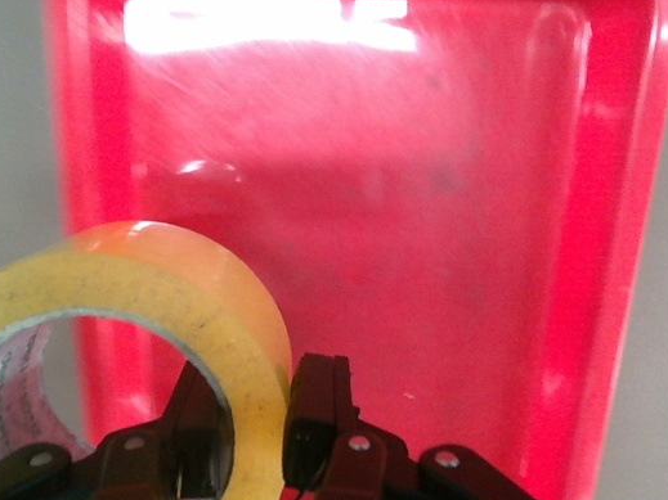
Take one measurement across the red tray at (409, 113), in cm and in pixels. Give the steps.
Physical span ≈ 26.3 cm
Edges: (58, 124), (641, 235)
Span in pixels = √((641 - 58)² + (235 - 124)²) = 593 px
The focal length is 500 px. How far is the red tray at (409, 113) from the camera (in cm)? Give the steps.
Distance from the camera = focal length × physical span / span in pixels = 500 × 26.3 / 593 = 22.2 cm
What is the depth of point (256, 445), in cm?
12.8
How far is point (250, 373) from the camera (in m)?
0.125
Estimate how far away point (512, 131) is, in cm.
24.0
